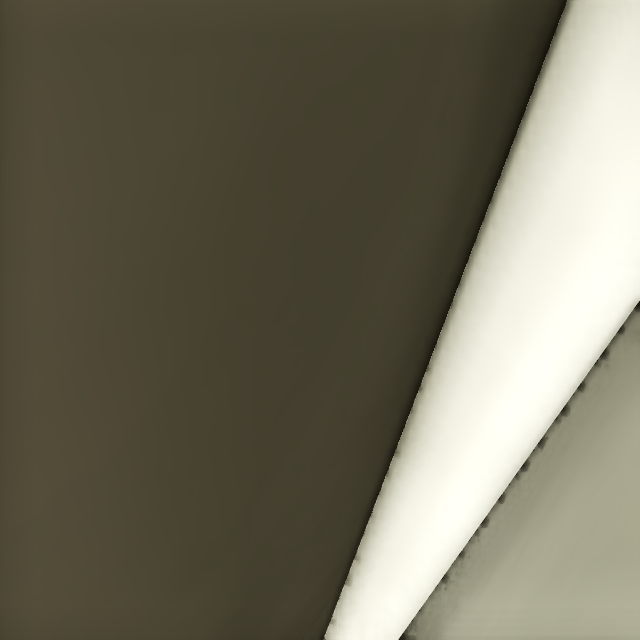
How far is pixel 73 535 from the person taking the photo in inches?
5.23

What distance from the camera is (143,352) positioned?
0.12 metres

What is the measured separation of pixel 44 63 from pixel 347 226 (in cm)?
11.9

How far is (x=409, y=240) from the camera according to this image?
0.773ft

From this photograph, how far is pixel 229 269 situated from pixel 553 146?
26.3cm

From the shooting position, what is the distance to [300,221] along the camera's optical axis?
0.486ft

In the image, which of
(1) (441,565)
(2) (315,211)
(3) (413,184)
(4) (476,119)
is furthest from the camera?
(1) (441,565)

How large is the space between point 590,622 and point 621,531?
23 millimetres

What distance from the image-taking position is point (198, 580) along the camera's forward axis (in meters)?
0.23

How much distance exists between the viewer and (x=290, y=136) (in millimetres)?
125

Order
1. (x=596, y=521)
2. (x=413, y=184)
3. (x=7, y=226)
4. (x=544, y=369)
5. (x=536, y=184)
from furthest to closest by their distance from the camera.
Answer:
(x=544, y=369) > (x=536, y=184) > (x=413, y=184) > (x=596, y=521) > (x=7, y=226)

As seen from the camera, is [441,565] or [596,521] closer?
[596,521]

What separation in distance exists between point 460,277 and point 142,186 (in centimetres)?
31.7

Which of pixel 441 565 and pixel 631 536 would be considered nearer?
pixel 631 536

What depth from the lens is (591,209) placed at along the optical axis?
28.8cm

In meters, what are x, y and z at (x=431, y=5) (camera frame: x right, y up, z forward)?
(0.039, 0.110, 0.149)

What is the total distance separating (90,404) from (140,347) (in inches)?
0.76

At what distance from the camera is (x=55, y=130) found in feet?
0.25

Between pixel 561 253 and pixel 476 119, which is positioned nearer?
pixel 476 119

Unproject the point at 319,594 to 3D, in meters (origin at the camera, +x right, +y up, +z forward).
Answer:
(-0.001, -0.385, 0.594)

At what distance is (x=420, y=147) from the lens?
0.634 ft

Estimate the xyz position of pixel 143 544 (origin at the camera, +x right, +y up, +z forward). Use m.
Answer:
(-0.070, -0.089, 0.168)

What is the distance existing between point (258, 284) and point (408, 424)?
389 millimetres
